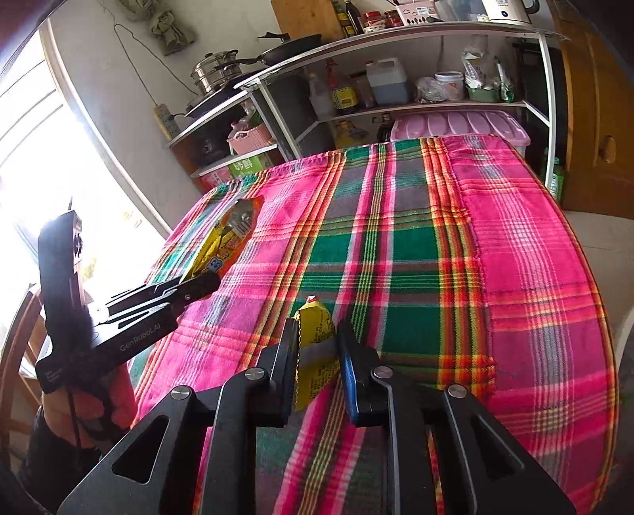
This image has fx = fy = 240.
* **deeper of the spot at (371,245) and the spot at (254,413):** The spot at (371,245)
* **farther object (the spot at (381,91) | the spot at (363,357)):** The spot at (381,91)
* **the spot at (471,257) camera distance:** 15.2 cm
